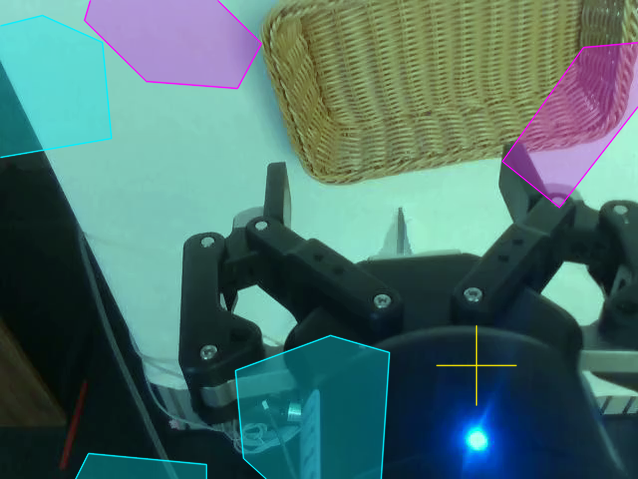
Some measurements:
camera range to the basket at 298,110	54.5 cm
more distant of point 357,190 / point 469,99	point 357,190
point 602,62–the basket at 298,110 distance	26.7 cm
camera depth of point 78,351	120.4 cm
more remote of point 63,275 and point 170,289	point 63,275
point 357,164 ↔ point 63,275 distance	93.5 cm
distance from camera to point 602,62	52.9 cm
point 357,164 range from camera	59.7 cm
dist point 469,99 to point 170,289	45.1 cm
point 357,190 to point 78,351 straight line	78.7 cm
